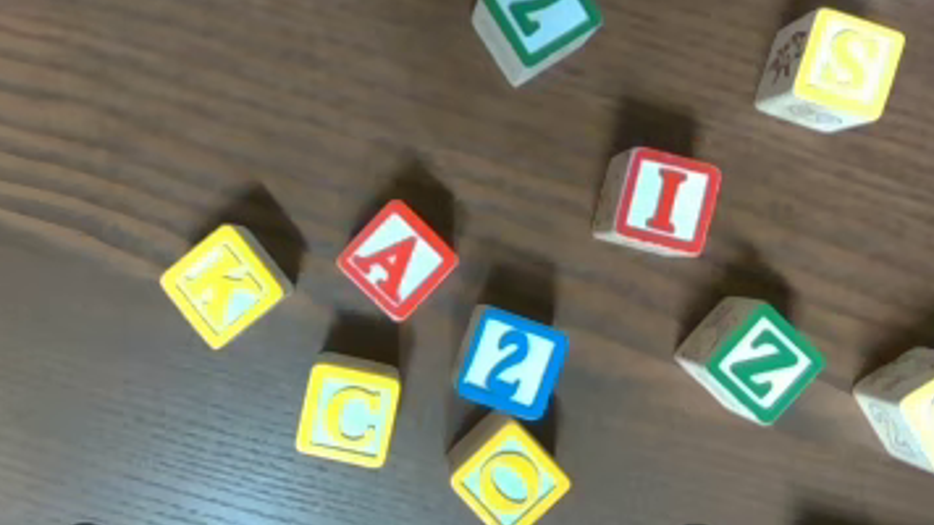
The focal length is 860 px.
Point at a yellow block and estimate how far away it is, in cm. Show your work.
Location: (226, 284)
Endpoints: (184, 316), (264, 252)
Size in the image = √((264 - 184)² + (316 - 252)²) = 102 px
Real size ≈ 3.3 cm
Distance = focal length × real size / size in the image = 860 × 3.3 / 102 = 27.8 cm
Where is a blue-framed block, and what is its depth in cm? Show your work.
Location: (499, 395)
Endpoints: (463, 347), (557, 380)
Size in the image = √((557 - 463)² + (380 - 347)²) = 100 px
Real size ≈ 3.2 cm
Distance = focal length × real size / size in the image = 860 × 3.2 / 100 = 27.5 cm
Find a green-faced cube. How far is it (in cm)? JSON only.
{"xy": [536, 9], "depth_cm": 27.3}
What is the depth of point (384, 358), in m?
0.307
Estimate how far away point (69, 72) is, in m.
0.306
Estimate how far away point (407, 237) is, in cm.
27.6
